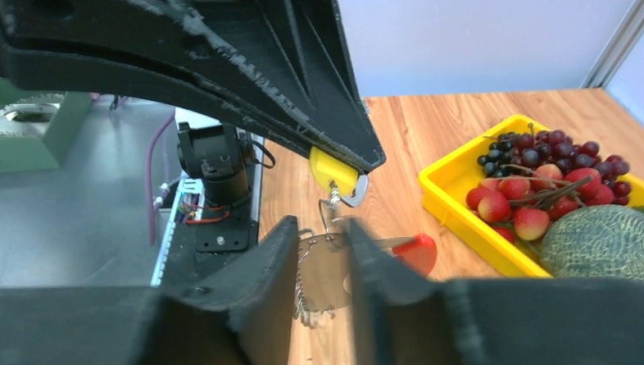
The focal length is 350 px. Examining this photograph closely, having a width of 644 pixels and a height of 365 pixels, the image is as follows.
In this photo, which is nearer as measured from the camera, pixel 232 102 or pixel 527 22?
pixel 232 102

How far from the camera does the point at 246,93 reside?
114 millimetres

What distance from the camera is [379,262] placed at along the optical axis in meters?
0.093

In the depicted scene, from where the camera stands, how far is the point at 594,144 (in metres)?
0.468

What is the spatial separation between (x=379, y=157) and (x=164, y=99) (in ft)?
0.268

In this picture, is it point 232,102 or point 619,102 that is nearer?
point 232,102

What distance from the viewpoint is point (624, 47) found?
70.3cm

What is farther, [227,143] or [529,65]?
[529,65]

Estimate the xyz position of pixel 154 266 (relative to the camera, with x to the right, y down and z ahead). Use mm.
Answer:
(-219, 109, 458)

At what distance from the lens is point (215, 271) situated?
452mm

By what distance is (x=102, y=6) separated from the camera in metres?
0.083

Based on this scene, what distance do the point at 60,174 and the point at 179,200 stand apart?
0.217 m

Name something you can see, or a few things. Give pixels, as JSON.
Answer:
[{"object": "red tag", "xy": [417, 253]}]

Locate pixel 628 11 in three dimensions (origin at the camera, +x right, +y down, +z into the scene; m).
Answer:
(0.590, -0.329, 0.672)

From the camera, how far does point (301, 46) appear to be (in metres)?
0.123

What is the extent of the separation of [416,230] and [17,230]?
1.867ft

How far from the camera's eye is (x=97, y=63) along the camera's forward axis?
0.328 feet

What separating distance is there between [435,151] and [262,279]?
57.4 cm
